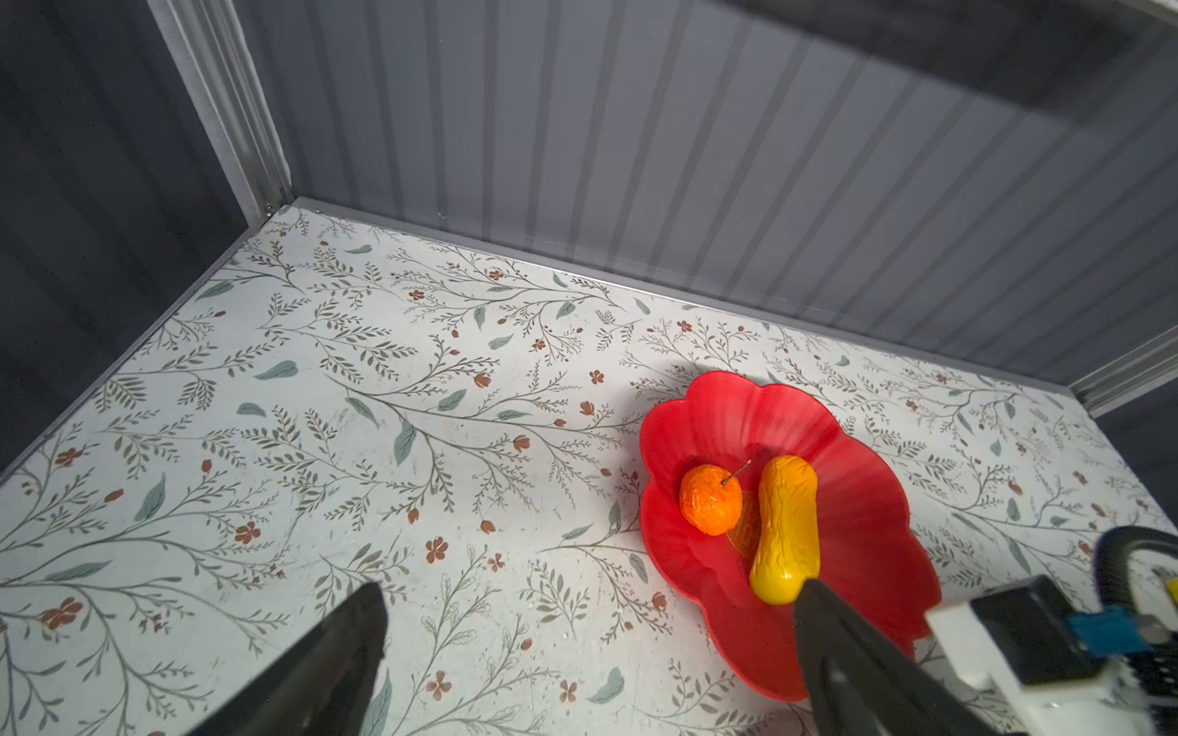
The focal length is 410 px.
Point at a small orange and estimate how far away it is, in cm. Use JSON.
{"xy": [709, 502], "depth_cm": 32.9}
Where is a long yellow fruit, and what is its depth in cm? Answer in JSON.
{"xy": [787, 553], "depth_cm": 31.4}
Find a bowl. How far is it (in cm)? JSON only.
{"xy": [738, 420], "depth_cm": 41.0}
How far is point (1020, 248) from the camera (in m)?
0.490
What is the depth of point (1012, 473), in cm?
47.9
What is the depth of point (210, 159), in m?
0.419
